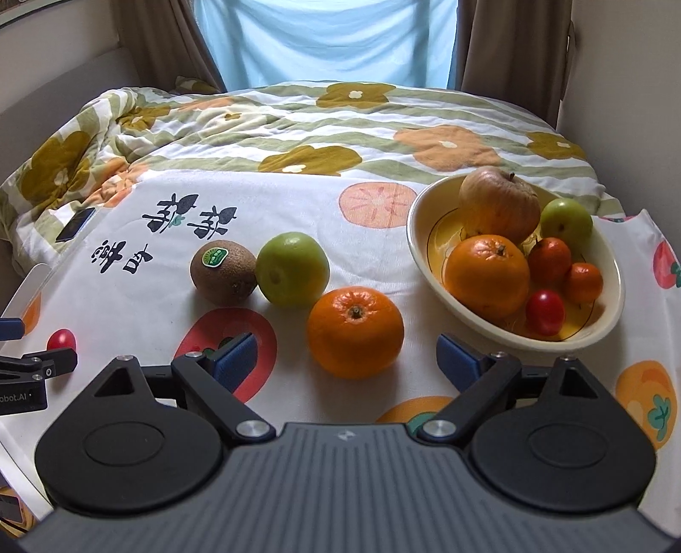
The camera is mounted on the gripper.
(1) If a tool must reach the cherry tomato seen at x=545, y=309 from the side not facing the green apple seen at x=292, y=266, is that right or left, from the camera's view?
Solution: right
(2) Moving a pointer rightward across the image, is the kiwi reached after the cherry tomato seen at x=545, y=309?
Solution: no
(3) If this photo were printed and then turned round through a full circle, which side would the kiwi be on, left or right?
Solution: left
